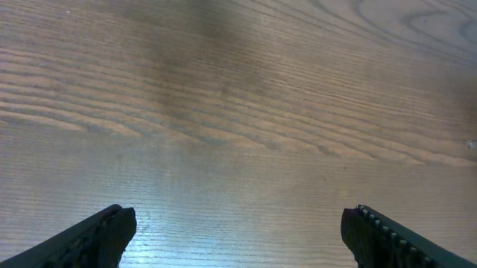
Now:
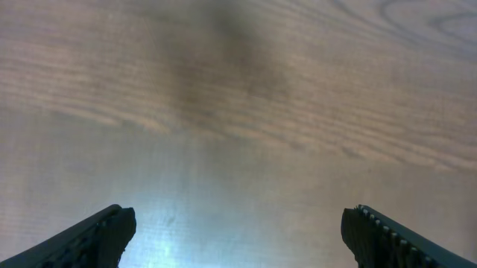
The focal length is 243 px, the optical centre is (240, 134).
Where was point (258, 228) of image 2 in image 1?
[235, 231]
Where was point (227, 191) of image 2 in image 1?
[203, 195]
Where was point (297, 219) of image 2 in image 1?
[274, 219]
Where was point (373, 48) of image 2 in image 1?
[347, 46]
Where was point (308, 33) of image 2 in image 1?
[283, 31]
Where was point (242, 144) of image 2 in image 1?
[217, 146]
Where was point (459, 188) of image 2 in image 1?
[427, 181]
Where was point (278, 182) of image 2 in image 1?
[255, 183]
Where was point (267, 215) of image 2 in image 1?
[244, 217]
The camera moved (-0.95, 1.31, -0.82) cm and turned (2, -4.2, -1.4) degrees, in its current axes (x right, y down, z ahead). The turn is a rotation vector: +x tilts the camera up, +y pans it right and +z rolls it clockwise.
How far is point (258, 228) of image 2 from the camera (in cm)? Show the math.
Same point in image 1: (235, 231)
Lens distortion: small
Without the rotation = (235, 231) rotated by (-2, 4.2, 1.4) degrees = (250, 241)
Shift in y = 241 - 228 = 13 px
Pixels from centre = 241 - 134 = 107 px
Depth = (focal length * move down - pixels from centre * move ahead) / shift = (243 * 1.31 - 107 * (-0.82)) / 13 = (318.33 - (-87.74)) / 13 = 406.07 / 13 = 31.2 cm
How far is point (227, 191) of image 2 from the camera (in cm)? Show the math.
Same point in image 1: (203, 195)
Lens distortion: small
Without the rotation = (203, 195) rotated by (-2, 4.2, 1.4) degrees = (219, 203)
Shift in y = 203 - 191 = 12 px
Pixels from centre = 203 - 134 = 69 px
Depth = (focal length * move down - pixels from centre * move ahead) / shift = (243 * 1.31 - 69 * (-0.82)) / 12 = (318.33 - (-56.58)) / 12 = 374.91 / 12 = 31.2 cm
